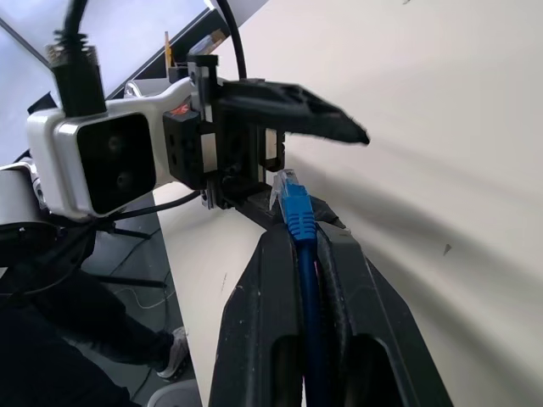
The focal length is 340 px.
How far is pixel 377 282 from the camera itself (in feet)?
0.219

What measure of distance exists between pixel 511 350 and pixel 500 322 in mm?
12

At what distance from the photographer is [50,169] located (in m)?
0.147

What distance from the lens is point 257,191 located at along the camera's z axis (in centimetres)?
17.9

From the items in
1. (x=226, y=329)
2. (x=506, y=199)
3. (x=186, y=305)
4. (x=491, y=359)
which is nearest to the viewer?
(x=226, y=329)

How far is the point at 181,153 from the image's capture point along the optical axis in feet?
0.550

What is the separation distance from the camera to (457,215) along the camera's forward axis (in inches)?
7.25

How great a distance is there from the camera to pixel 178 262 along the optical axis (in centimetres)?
30.4

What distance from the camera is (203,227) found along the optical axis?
31.2cm

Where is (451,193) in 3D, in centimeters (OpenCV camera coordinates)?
(10.8, -0.6, 19.4)

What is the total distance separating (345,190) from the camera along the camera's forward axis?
24.0 cm

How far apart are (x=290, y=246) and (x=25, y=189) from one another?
230 mm

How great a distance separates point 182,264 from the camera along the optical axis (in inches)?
11.75

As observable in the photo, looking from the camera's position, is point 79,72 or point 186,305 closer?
point 79,72

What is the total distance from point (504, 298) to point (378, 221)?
0.078 meters

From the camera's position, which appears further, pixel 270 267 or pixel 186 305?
pixel 186 305

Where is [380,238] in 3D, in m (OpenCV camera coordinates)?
(0.068, 0.021, 0.201)

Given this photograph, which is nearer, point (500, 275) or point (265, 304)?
point (265, 304)

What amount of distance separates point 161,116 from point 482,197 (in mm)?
180

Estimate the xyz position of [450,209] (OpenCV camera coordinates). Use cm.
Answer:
(10.4, 0.4, 18.9)

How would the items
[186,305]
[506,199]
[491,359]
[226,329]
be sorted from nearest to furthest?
[226,329] → [491,359] → [506,199] → [186,305]

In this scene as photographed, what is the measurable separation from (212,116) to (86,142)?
5.7 centimetres
